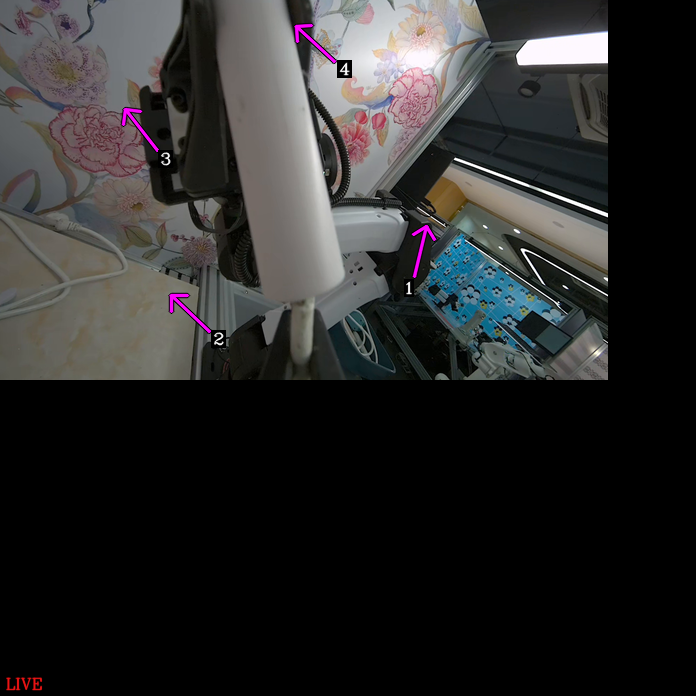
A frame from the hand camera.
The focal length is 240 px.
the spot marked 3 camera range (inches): 18.1
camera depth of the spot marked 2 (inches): 19.3
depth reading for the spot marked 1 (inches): 12.4
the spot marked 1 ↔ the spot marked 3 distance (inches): 22.1
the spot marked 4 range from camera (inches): 2.7
